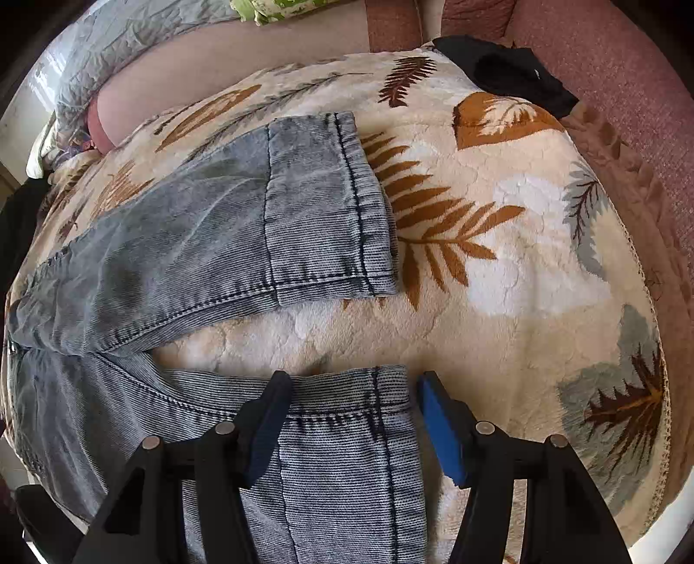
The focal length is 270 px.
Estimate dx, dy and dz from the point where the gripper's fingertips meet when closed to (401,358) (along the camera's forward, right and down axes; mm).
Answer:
(-8, 22, -12)

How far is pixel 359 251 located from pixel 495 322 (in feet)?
0.257

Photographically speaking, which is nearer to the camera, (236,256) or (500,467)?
(500,467)

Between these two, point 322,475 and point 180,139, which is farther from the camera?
point 180,139

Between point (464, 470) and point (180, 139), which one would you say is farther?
point (180, 139)

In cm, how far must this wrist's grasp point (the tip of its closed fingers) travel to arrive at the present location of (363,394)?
1.9

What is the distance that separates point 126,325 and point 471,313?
0.692 feet

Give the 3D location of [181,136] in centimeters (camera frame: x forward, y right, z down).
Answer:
(25.4, -23.0, -22.9)

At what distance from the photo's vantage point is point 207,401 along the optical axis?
11.8 cm

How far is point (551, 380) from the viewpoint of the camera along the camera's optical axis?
110 millimetres

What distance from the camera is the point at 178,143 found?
0.808ft

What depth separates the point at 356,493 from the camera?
0.095 meters

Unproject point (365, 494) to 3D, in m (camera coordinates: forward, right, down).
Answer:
(0.094, 0.006, 0.082)

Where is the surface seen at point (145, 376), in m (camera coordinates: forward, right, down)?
(0.126, -0.128, 0.045)

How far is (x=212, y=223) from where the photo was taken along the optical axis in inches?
5.56

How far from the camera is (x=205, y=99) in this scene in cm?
30.9

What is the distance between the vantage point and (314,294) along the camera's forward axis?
13.3 centimetres

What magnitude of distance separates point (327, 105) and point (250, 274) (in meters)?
0.198

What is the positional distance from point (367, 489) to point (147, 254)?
19.0 cm

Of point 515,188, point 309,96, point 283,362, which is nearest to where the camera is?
point 283,362

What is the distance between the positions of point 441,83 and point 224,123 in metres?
0.267

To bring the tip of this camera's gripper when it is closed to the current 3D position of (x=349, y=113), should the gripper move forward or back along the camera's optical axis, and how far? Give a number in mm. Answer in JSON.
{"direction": "forward", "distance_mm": 38}

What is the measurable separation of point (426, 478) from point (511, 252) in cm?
13.3

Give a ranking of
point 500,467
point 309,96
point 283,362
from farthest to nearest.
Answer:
point 309,96
point 283,362
point 500,467

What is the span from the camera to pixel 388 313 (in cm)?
13.1

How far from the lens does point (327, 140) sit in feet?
0.530

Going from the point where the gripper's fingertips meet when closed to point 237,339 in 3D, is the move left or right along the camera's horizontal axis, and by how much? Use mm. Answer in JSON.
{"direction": "left", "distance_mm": 62}
